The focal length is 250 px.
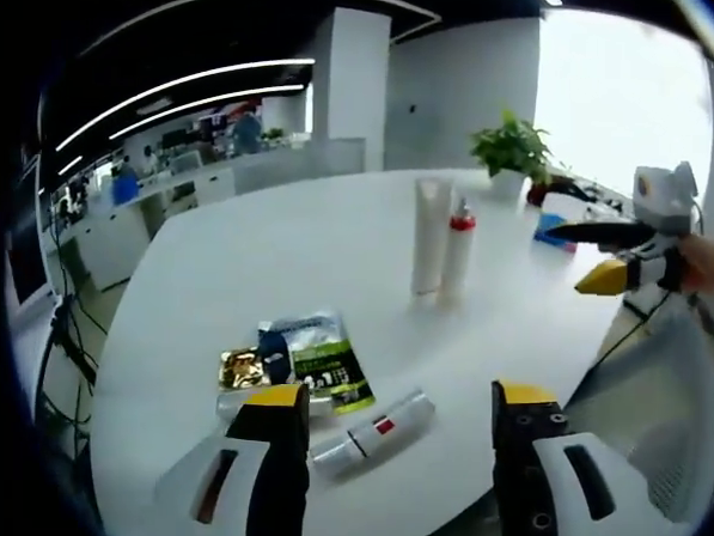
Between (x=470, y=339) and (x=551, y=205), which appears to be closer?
(x=470, y=339)

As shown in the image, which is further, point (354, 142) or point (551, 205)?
point (354, 142)

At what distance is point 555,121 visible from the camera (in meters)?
1.46

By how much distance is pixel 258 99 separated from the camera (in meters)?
4.03

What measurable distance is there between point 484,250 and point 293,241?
423 mm

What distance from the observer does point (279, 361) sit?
279 mm

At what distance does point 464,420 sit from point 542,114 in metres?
2.59

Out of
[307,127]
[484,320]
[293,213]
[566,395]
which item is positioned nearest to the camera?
[566,395]

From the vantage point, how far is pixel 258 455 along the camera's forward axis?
5.9 cm

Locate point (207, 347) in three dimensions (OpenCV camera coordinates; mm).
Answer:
(-215, 107, 300)

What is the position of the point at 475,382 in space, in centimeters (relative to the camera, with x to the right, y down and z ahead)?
(12.9, 12.8, 24.0)

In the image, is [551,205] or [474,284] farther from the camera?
[551,205]

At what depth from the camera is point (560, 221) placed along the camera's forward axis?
497 millimetres

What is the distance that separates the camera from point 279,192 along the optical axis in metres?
0.96

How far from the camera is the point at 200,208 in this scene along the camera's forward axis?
89.4 centimetres

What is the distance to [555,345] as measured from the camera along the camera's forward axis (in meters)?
0.26

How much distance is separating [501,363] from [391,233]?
382mm

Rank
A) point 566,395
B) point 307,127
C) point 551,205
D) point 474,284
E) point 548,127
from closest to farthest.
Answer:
point 566,395, point 474,284, point 551,205, point 548,127, point 307,127

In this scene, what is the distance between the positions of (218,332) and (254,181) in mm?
1044

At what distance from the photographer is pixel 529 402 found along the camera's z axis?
72 mm

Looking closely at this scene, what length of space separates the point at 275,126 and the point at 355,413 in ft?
18.16

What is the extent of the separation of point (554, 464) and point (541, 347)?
302mm

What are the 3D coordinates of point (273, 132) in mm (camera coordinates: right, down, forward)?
(-1820, -2788, 4526)
